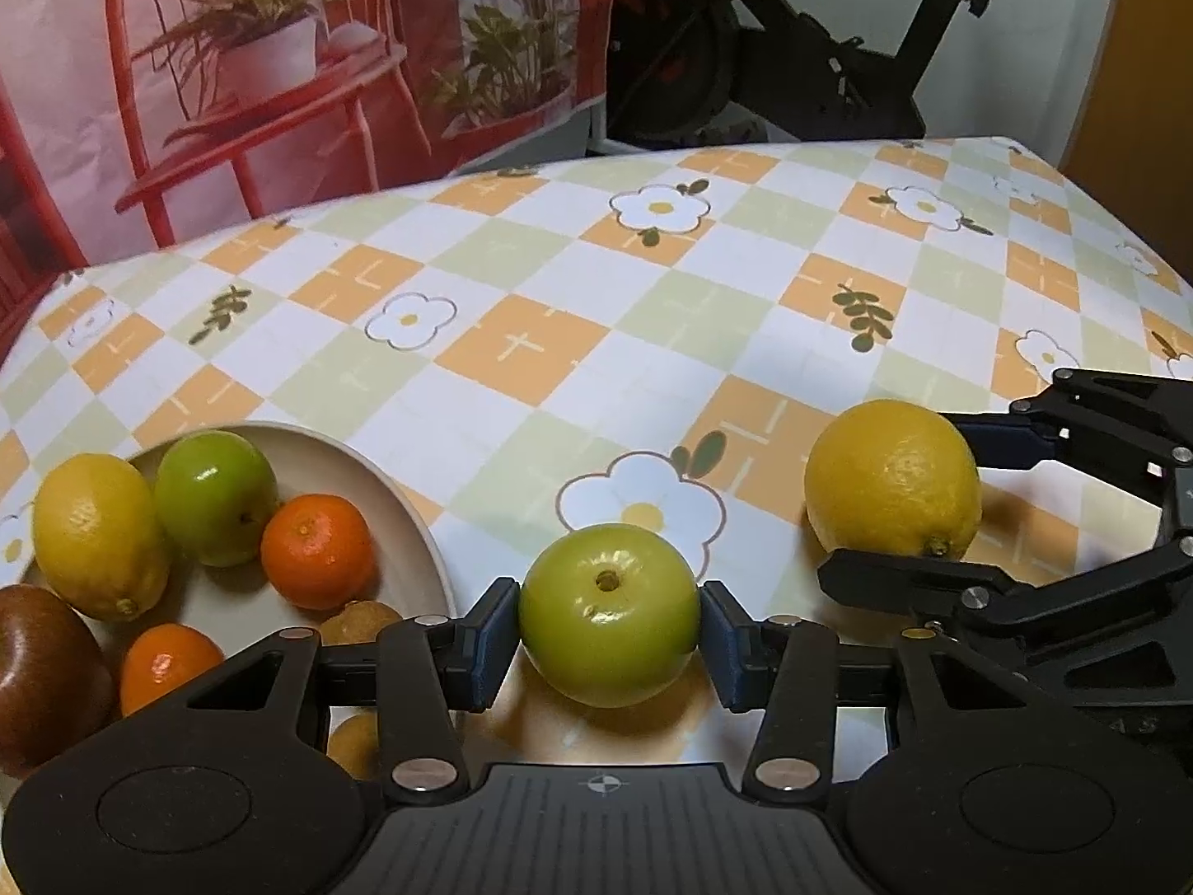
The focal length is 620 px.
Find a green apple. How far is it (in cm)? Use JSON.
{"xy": [608, 615], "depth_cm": 13.3}
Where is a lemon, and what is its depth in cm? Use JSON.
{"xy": [95, 534], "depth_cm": 14.6}
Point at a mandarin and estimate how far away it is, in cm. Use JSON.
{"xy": [318, 550], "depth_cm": 16.8}
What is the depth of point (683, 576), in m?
0.144
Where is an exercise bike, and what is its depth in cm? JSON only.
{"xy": [825, 54], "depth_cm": 82.6}
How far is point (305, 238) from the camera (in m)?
0.331
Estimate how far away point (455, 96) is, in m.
0.846
